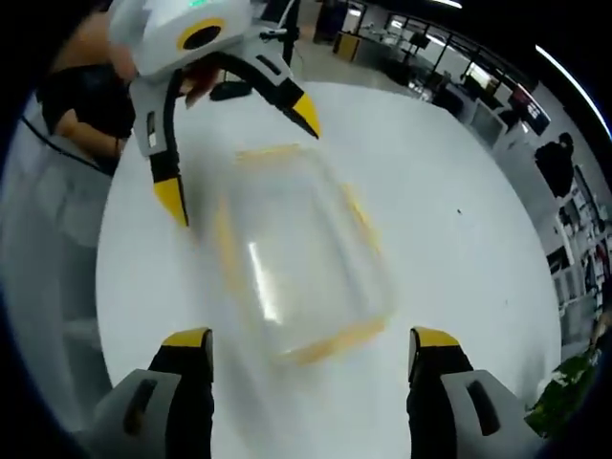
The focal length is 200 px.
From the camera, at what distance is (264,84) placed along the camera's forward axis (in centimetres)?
13.0

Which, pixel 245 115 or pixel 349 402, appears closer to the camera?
pixel 349 402

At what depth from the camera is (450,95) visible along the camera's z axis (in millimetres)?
2361

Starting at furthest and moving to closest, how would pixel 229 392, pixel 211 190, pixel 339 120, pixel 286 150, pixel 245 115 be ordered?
pixel 339 120
pixel 245 115
pixel 286 150
pixel 211 190
pixel 229 392

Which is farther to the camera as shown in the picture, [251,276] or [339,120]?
[339,120]

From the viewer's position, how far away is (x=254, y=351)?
0.160m

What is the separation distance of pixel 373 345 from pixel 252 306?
5.07 inches

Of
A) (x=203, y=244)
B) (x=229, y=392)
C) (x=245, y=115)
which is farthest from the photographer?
(x=245, y=115)

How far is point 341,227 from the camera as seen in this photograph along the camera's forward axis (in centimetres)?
23.9

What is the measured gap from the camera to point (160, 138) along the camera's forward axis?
110 mm

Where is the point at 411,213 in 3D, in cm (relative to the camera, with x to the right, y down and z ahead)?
(15.2, -3.0, 27.3)

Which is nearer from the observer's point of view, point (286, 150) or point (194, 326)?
point (194, 326)

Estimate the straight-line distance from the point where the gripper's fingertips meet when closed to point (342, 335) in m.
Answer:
0.073

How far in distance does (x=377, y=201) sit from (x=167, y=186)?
0.823 ft

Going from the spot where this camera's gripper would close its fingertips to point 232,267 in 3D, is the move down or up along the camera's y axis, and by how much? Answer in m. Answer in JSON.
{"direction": "up", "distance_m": 0.021}

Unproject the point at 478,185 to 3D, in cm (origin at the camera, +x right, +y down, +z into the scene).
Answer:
(44.8, -12.9, 38.4)

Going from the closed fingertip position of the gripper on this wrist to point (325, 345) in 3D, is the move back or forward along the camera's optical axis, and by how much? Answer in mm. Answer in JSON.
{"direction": "forward", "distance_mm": 45}

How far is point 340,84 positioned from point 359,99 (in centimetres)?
11.1

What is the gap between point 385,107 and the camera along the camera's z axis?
0.461 metres

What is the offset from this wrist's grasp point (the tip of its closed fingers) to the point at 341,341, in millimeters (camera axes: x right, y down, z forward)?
(21, 51, 49)

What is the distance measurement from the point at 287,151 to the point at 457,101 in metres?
4.065

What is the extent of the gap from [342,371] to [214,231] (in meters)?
0.199

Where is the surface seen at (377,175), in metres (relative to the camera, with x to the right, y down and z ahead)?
(0.107, -0.092, 0.297)

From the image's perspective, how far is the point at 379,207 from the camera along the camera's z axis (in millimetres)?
266

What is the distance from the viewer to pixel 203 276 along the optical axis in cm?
18.3

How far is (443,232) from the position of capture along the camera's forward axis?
0.884ft

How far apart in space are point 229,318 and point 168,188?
0.128m
